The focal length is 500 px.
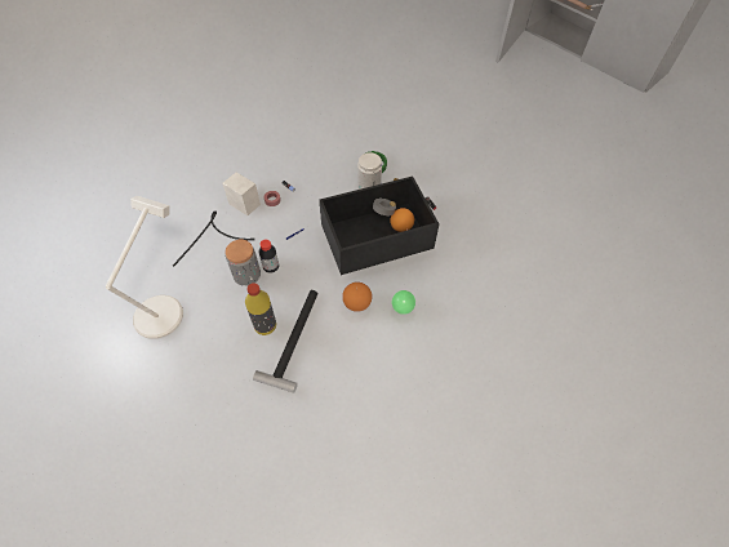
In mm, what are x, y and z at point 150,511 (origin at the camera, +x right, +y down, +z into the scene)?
(-474, 527, 1141)

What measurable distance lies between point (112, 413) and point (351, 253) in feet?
2.367

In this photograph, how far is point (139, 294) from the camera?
1.443 meters

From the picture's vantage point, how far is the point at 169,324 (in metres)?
1.373

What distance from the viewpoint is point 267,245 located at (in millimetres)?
1404

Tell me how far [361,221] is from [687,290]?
0.989 meters

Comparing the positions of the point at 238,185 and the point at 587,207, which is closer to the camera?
the point at 238,185

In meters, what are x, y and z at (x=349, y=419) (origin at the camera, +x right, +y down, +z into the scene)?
(-0.038, 0.361, 1.255)

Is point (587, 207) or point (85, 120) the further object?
point (85, 120)

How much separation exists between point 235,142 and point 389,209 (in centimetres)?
66.1

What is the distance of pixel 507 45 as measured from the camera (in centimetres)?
206.7

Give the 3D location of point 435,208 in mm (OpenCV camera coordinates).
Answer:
(229, -211, 1621)

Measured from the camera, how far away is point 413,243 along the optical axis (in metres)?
1.478

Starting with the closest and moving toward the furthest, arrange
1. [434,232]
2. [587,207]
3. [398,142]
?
[434,232] → [587,207] → [398,142]

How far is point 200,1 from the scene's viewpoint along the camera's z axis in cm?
228.7

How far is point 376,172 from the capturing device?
157.3cm

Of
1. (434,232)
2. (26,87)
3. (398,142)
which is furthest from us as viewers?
(26,87)

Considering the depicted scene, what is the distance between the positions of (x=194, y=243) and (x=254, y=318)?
0.395m

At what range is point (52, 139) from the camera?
5.845 feet

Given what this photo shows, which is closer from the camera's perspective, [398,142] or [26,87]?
[398,142]

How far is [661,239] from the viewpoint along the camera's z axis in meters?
1.573

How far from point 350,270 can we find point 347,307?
0.454ft

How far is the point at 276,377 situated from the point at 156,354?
334 mm
